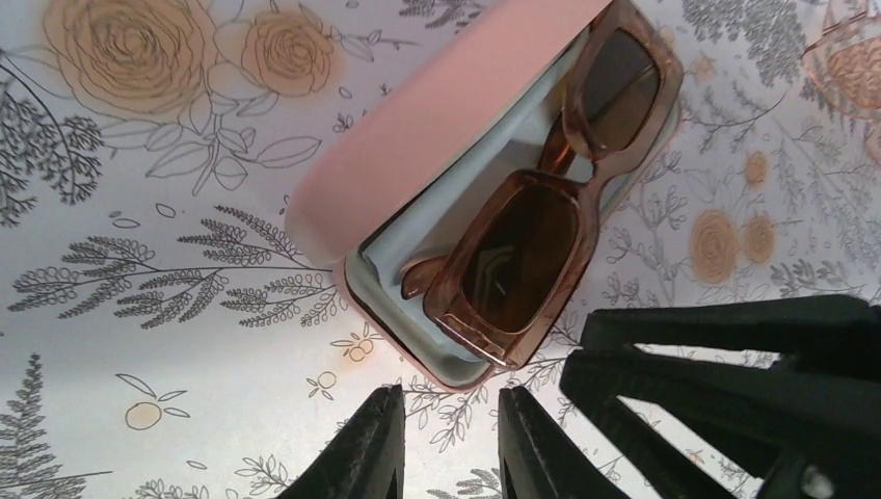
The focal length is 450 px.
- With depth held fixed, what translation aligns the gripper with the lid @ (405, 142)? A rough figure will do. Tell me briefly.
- It needs 0.01 meters to the left and 0.06 meters up.
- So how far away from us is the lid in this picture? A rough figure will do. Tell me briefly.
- I'd say 0.07 meters.
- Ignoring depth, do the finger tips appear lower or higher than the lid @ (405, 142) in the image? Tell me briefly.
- The finger tips are lower in the image.
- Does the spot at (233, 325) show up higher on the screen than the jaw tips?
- Yes.
